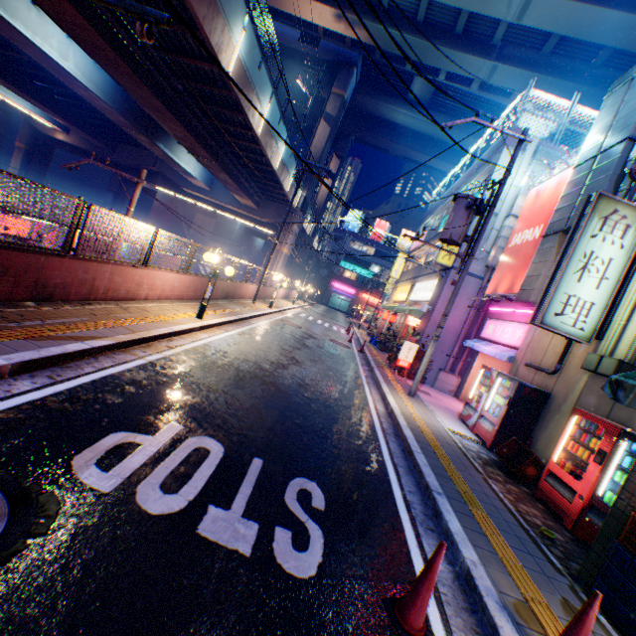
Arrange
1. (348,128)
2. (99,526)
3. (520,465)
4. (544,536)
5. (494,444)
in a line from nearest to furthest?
(99,526) < (544,536) < (520,465) < (494,444) < (348,128)

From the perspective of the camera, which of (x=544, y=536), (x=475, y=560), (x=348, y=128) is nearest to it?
(x=475, y=560)

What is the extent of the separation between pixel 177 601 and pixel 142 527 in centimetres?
75

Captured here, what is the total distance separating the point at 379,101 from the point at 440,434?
128 feet

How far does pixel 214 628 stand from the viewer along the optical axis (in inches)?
91.4

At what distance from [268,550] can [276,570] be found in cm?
22

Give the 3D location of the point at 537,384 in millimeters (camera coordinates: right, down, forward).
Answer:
(6422, 1937, 9320)

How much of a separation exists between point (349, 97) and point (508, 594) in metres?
41.2

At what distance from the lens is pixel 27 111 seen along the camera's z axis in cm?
3045

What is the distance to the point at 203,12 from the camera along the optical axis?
10828 mm

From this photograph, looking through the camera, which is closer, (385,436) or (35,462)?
(35,462)

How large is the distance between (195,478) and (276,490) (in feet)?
3.36

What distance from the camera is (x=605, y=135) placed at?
10.1 meters

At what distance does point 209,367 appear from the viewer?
287 inches

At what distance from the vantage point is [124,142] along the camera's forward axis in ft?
113

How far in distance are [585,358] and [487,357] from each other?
24.5 feet

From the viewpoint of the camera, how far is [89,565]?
7.88 ft

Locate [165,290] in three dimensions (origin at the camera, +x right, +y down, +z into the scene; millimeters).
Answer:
(-5194, -931, 10828)

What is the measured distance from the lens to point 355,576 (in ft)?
10.6

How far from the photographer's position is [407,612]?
9.56 ft

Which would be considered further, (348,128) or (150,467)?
(348,128)

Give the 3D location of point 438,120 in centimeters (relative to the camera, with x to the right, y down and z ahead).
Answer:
(1355, -2214, 3569)

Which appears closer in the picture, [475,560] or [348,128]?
[475,560]
